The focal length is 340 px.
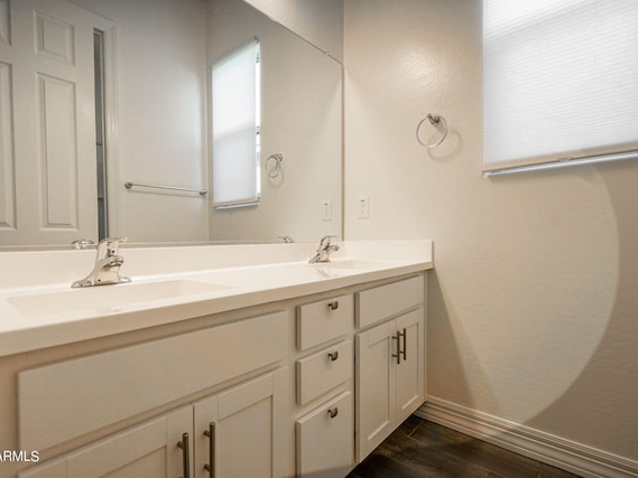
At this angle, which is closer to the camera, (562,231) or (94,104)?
(94,104)

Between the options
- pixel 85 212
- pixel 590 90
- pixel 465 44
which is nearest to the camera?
pixel 85 212

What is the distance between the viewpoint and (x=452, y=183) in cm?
155

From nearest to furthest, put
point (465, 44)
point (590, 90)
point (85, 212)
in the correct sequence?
1. point (85, 212)
2. point (590, 90)
3. point (465, 44)

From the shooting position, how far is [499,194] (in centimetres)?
142

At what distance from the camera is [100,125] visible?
1033mm

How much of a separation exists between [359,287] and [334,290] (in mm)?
135

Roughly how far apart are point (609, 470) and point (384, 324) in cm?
92

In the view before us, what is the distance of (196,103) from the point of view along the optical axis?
50.0 inches

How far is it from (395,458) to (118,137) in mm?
1543

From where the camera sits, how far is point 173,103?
121 centimetres

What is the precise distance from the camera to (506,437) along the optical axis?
4.64ft

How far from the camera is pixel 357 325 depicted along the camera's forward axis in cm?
117

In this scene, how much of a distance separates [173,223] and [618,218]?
1.56m

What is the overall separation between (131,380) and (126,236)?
1.85ft

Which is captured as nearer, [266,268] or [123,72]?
[123,72]

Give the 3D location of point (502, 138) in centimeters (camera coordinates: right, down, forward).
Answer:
(75, -41, 140)

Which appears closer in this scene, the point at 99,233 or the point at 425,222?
the point at 99,233

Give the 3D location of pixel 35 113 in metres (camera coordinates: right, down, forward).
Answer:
(-0.76, -0.34, 0.91)

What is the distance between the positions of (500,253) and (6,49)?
1753 millimetres

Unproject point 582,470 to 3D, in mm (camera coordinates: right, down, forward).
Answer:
(962, 848, 1246)

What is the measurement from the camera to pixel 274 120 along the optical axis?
1.64 meters

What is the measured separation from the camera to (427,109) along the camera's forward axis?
5.29 ft
